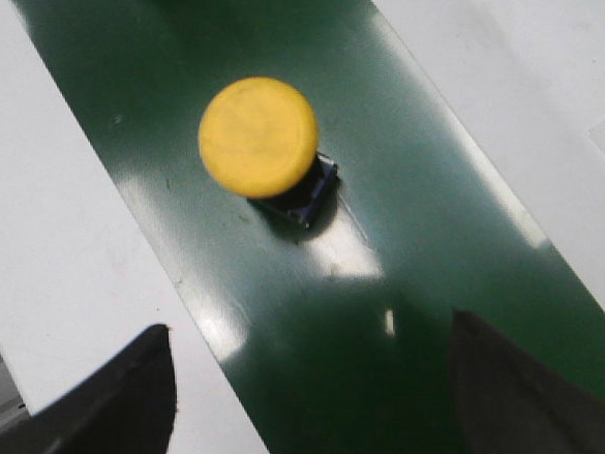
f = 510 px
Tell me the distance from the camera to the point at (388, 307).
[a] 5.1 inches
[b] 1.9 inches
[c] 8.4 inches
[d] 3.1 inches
c
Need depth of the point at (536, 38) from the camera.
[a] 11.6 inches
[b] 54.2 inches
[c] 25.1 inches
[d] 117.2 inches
a
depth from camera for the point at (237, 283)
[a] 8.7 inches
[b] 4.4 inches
a
